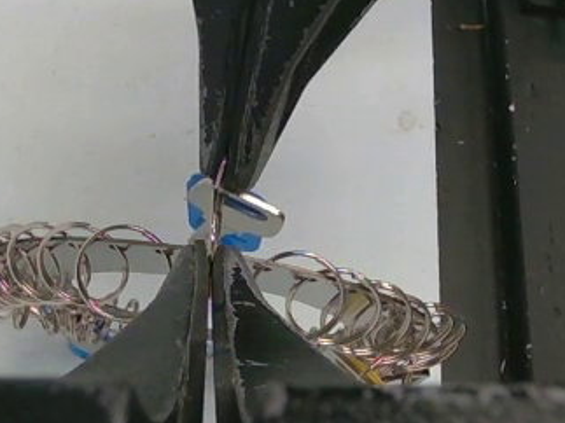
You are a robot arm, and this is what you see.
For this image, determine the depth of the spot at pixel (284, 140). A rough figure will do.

0.38 metres.

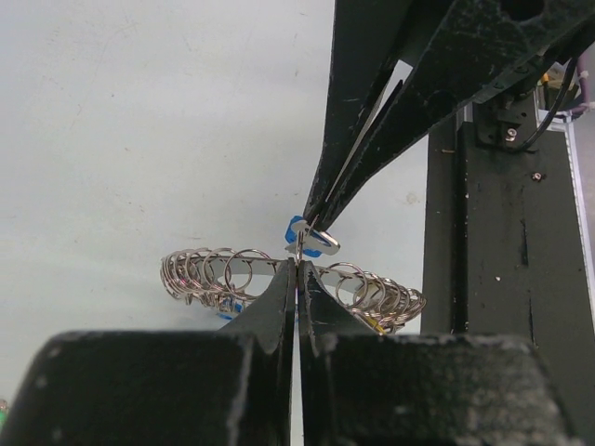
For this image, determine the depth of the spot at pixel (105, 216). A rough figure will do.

0.36 metres.

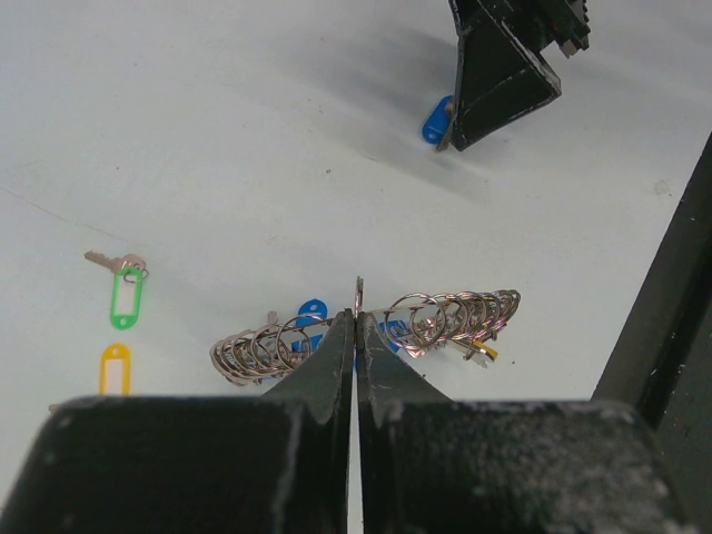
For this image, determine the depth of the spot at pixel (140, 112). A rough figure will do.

0.38 metres.

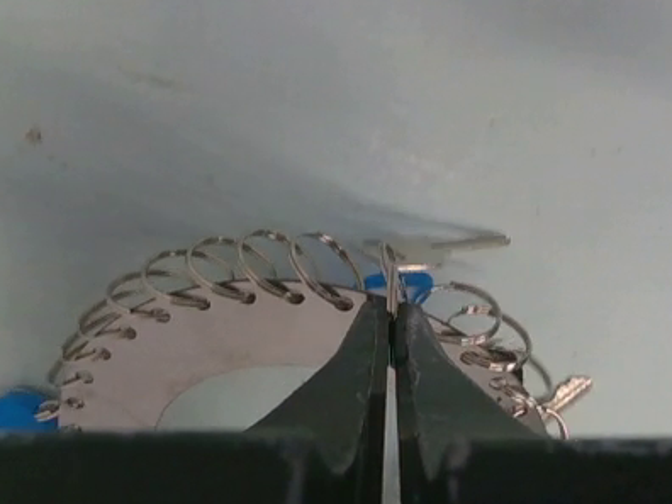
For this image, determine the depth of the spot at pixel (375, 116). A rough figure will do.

0.19 metres.

